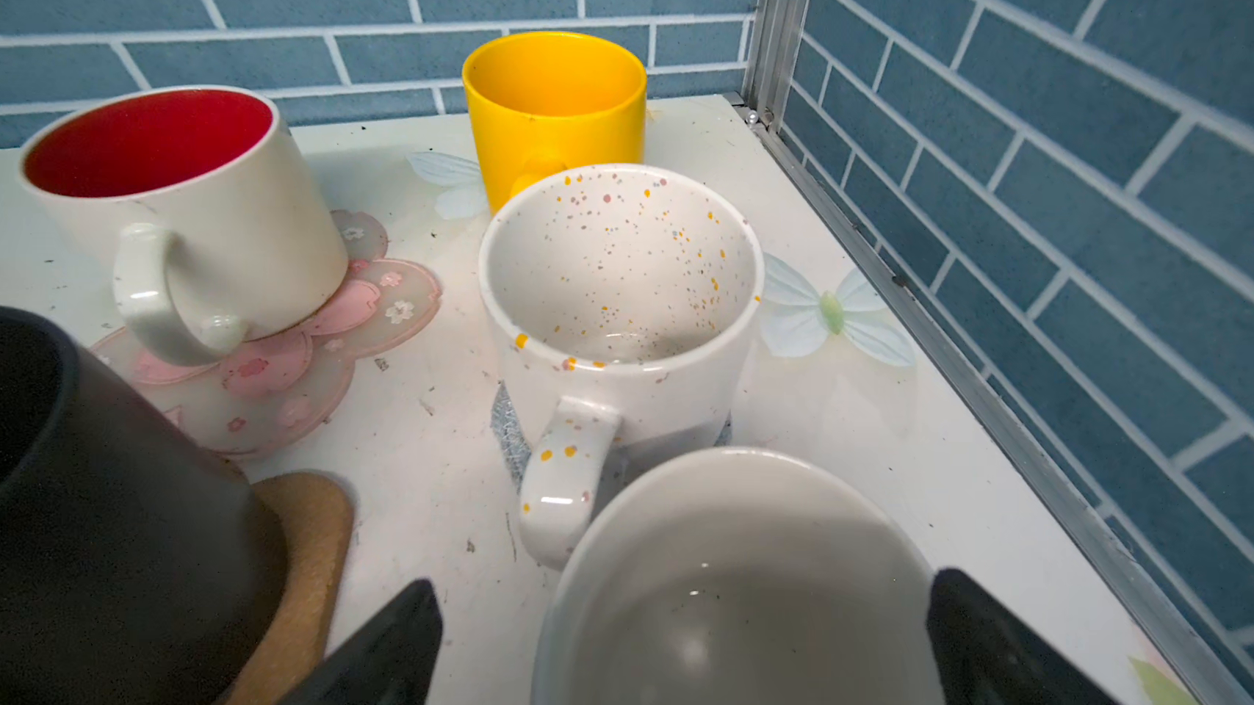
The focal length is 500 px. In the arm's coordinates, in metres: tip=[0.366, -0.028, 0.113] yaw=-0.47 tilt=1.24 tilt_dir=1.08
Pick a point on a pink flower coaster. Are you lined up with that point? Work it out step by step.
Pink flower coaster: at (298, 360)
Spot straight below the gripper: (653, 693)
Error right in the picture ≈ -0.175 m
Error up in the picture ≈ 0.119 m
Picture right, in the arm's axes = (cos(yaw), sin(yaw)) = (cos(-0.47), sin(-0.47)) = (0.892, -0.453)
Picture up, in the arm's axes = (-sin(yaw), cos(yaw)) = (0.453, 0.892)
Move = error right × picture right + error up × picture up = -0.175 × (0.892, -0.453) + 0.119 × (0.453, 0.892) = (-0.102, 0.185) m
New position = tip + move = (0.366, -0.028) + (-0.102, 0.185) = (0.264, 0.157) m
Length of the move = √((-0.102)² + 0.185²) = 0.211 m
Lined up (within 0.02 m)? 0.211 ≥ 0.02, so no
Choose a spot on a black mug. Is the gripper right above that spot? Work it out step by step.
Black mug: at (100, 527)
Spot straight below the gripper: (653, 693)
Error right in the picture ≈ -0.127 m
Error up in the picture ≈ 0.013 m
Picture right, in the arm's axes = (cos(yaw), sin(yaw)) = (cos(-0.47), sin(-0.47)) = (0.892, -0.453)
Picture up, in the arm's axes = (-sin(yaw), cos(yaw)) = (0.453, 0.892)
Move = error right × picture right + error up × picture up = -0.127 × (0.892, -0.453) + 0.013 × (0.453, 0.892) = (-0.107, 0.069) m
New position = tip + move = (0.366, -0.028) + (-0.107, 0.069) = (0.259, 0.041) m
Length of the move = √((-0.107)² + 0.069²) = 0.127 m
Lined up (within 0.02 m)? 0.127 ≥ 0.02, so no
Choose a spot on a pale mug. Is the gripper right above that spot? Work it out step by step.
Pale mug: at (732, 680)
Spot straight below the gripper: (653, 693)
Error right in the picture ≈ 0.027 m
Error up in the picture ≈ 0.005 m
Picture right, in the arm's axes = (cos(yaw), sin(yaw)) = (cos(-0.47), sin(-0.47)) = (0.892, -0.453)
Picture up, in the arm's axes = (-sin(yaw), cos(yaw)) = (0.453, 0.892)
Move = error right × picture right + error up × picture up = 0.027 × (0.892, -0.453) + 0.005 × (0.453, 0.892) = (0.026, -0.008) m
New position = tip + move = (0.366, -0.028) + (0.026, -0.008) = (0.392, -0.036) m
Length of the move = √(0.026² + (-0.008)²) = 0.027 m
Lined up (within 0.02 m)? 0.027 ≥ 0.02, so no
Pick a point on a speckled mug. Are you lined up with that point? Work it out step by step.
Speckled mug: at (622, 283)
Spot straight below the gripper: (653, 693)
Error right in the picture ≈ -0.021 m
Error up in the picture ≈ 0.134 m
Picture right, in the arm's axes = (cos(yaw), sin(yaw)) = (cos(-0.47), sin(-0.47)) = (0.892, -0.453)
Picture up, in the arm's axes = (-sin(yaw), cos(yaw)) = (0.453, 0.892)
Move = error right × picture right + error up × picture up = -0.021 × (0.892, -0.453) + 0.134 × (0.453, 0.892) = (0.042, 0.129) m
New position = tip + move = (0.366, -0.028) + (0.042, 0.129) = (0.408, 0.101) m
Length of the move = √(0.042² + 0.129²) = 0.136 m
Lined up (within 0.02 m)? 0.136 ≥ 0.02, so no
